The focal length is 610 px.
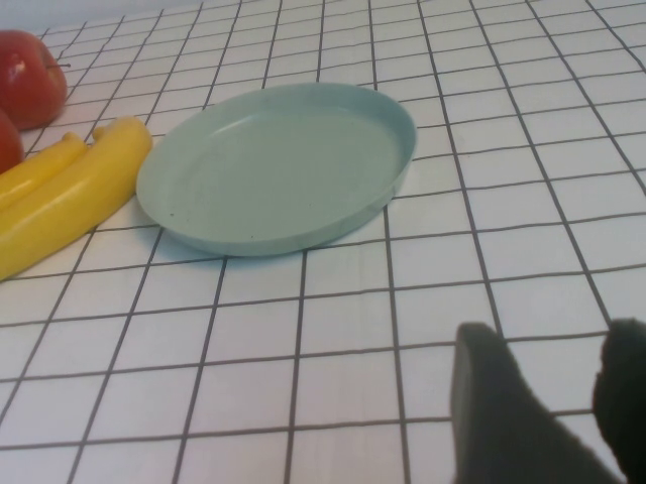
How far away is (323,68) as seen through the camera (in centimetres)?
56.6

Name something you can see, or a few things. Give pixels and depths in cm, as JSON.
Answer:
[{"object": "blue plate", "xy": [278, 166], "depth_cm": 43.9}]

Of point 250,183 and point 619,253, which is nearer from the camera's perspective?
point 619,253

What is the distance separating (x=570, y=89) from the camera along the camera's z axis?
1.505 ft

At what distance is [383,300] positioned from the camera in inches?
12.80

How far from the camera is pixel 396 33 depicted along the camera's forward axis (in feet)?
1.96

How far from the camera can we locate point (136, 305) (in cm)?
35.8

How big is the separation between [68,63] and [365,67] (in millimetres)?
348

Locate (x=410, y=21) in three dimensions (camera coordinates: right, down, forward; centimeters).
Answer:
(8.9, -23.3, 61.3)

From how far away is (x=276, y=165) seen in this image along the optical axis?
0.44 meters

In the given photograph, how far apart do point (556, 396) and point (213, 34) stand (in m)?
0.55

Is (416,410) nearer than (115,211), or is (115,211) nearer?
(416,410)

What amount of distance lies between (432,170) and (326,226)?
97 millimetres

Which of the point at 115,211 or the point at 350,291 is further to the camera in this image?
the point at 115,211

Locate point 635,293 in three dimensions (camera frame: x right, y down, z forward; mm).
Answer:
(152, 19, 299)

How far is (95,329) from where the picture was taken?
34.8cm

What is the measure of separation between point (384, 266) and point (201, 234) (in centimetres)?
12.3

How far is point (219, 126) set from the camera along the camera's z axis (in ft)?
1.59
